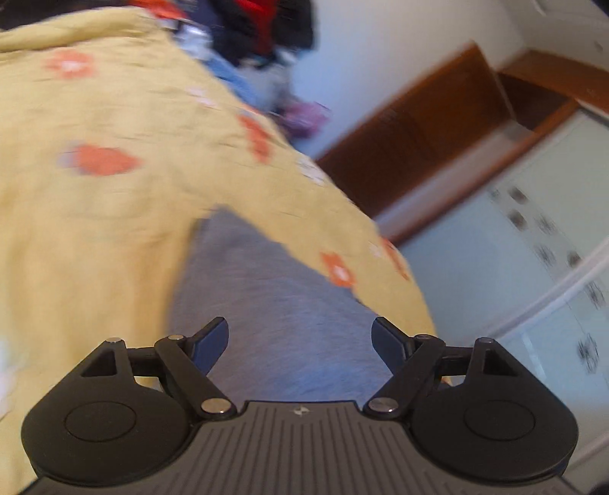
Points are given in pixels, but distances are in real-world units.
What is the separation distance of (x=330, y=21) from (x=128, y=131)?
7.255 ft

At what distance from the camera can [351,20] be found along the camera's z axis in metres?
1.654

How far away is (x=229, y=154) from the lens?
0.429m

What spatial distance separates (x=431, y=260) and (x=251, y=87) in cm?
122.0

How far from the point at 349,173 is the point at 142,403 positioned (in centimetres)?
262.7

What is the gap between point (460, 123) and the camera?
2144 mm

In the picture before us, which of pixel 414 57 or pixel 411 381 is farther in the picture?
pixel 414 57

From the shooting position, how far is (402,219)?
2.609 metres

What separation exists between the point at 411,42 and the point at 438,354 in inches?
100.04

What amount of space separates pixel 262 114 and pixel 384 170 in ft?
6.809

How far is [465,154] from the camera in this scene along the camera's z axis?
2335mm

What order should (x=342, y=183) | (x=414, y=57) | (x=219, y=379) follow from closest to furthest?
(x=219, y=379) → (x=414, y=57) → (x=342, y=183)

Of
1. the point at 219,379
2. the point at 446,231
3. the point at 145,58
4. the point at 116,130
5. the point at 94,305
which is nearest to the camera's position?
the point at 94,305

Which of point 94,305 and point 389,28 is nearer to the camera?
point 94,305

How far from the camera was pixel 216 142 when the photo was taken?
0.418 metres

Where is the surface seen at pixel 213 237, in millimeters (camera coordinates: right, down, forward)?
(-89, -15, 288)

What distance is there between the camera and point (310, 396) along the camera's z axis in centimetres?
25.1

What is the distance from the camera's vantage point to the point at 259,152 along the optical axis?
0.524 meters

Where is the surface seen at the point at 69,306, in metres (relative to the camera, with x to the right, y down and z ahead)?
(-0.152, 0.036, 0.141)

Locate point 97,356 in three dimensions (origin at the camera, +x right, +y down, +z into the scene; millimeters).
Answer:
(-67, 35, 73)

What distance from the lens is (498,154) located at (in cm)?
204.7

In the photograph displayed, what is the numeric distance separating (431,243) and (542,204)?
0.689 m

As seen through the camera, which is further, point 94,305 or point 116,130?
point 116,130
